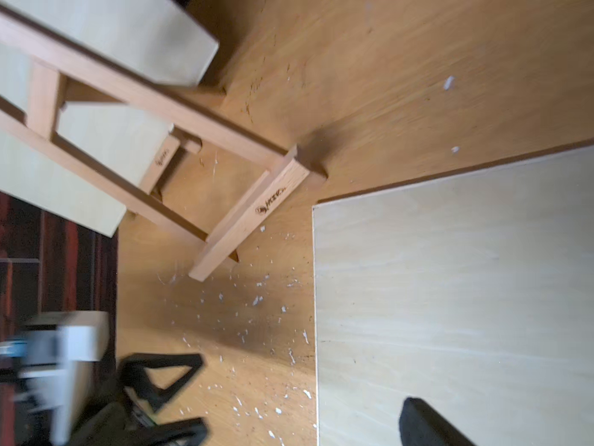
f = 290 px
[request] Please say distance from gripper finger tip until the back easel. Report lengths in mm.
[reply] about 241 mm
